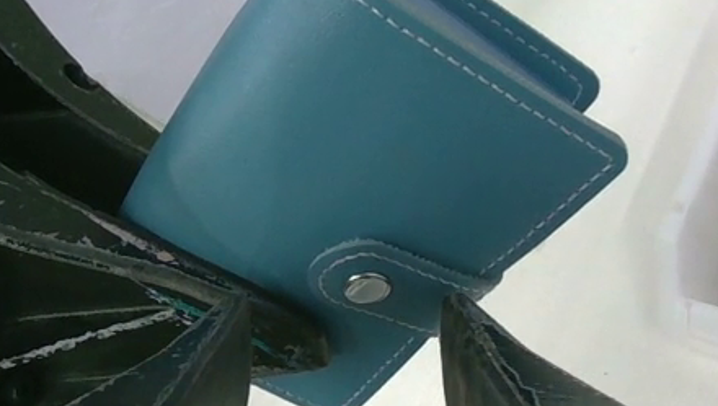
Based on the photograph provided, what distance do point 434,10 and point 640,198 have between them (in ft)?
1.15

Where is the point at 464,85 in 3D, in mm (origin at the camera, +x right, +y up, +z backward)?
(18, 20, -119)

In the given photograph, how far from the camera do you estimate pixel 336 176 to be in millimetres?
132

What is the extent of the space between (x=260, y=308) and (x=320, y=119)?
1.85 inches

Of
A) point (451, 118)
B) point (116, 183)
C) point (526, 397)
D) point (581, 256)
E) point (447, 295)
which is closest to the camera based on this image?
point (526, 397)

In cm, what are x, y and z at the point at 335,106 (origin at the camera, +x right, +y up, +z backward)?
(-0.4, 1.7, -12.4)

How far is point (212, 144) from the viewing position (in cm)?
13.5

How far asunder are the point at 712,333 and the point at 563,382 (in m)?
0.29

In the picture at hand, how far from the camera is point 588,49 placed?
0.51 metres

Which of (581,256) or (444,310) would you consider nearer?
(444,310)

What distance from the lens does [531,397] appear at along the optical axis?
0.09 m

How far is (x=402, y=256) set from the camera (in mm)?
141

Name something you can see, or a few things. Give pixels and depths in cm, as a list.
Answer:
- holder [366, 144]: 12.7 cm

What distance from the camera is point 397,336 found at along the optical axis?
0.518ft

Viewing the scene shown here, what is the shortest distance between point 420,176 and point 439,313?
29 millimetres

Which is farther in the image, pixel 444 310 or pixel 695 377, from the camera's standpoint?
pixel 695 377

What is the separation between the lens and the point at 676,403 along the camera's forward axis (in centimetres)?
37.7

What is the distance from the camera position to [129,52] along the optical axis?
24.31 inches
